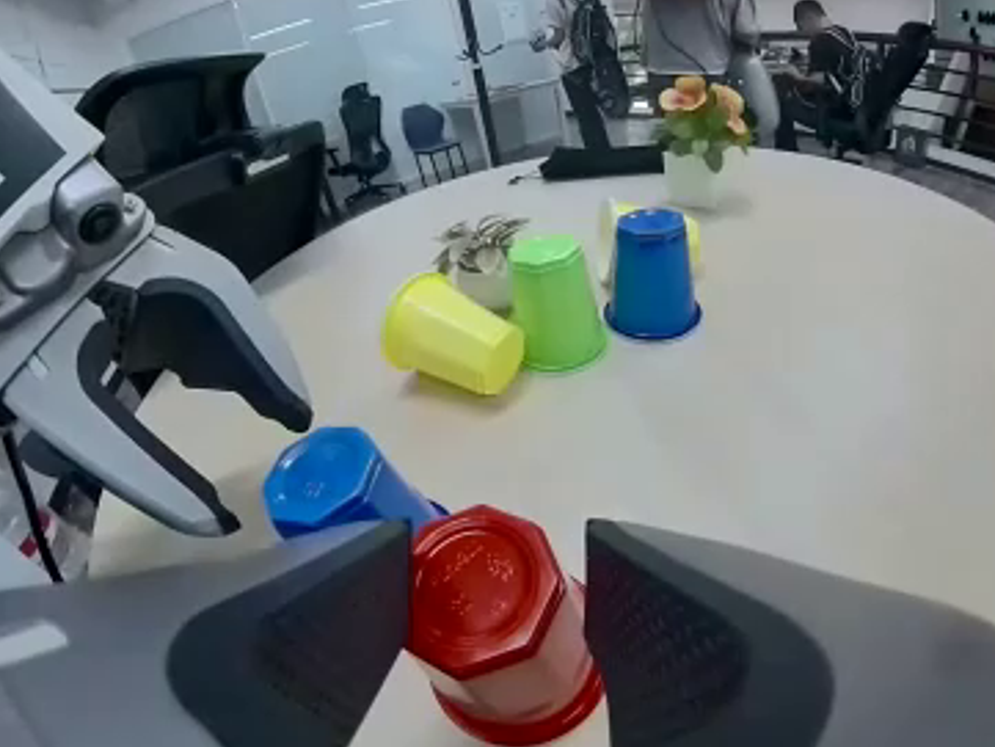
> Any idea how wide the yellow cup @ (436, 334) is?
5.1 cm
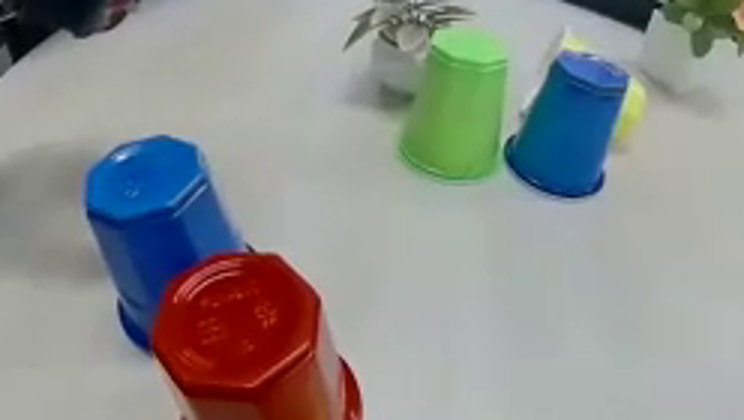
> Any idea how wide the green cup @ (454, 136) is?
5.2 cm
